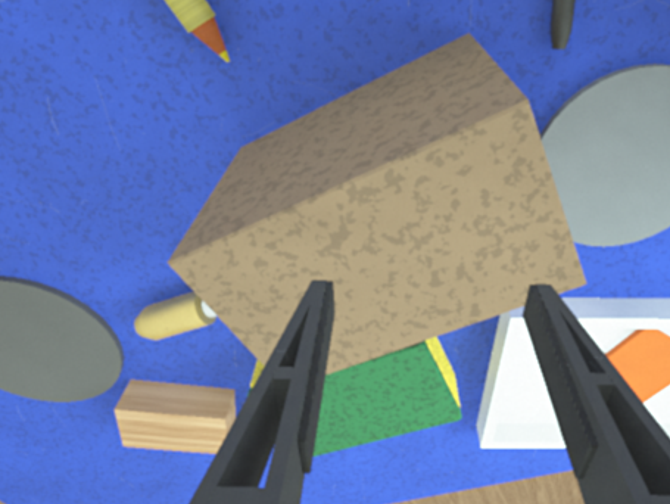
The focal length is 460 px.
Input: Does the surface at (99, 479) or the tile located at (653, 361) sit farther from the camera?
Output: The surface at (99, 479).
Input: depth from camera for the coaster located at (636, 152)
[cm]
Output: 19.1 centimeters.
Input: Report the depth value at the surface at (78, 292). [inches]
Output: 10.7 inches.
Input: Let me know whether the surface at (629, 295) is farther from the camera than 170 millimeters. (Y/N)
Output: Y.
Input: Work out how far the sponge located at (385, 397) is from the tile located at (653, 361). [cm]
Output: 16.6 centimeters.
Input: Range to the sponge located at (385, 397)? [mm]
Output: 256 millimeters.
